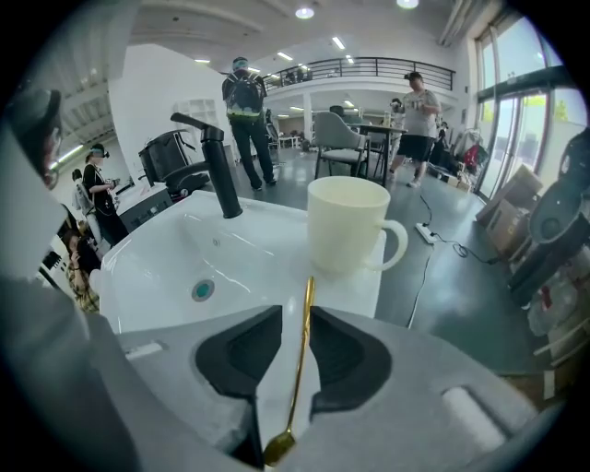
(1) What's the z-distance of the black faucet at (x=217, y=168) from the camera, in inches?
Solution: Roughly 8.4 inches.
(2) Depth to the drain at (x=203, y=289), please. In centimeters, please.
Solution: Roughly 26.5 centimeters.
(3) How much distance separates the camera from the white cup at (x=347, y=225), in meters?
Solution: Roughly 0.111 meters.
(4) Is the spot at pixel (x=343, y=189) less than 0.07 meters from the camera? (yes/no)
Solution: No.
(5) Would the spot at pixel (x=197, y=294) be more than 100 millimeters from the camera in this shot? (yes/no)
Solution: Yes.
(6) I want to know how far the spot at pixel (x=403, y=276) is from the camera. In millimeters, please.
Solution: Roughly 658 millimeters.
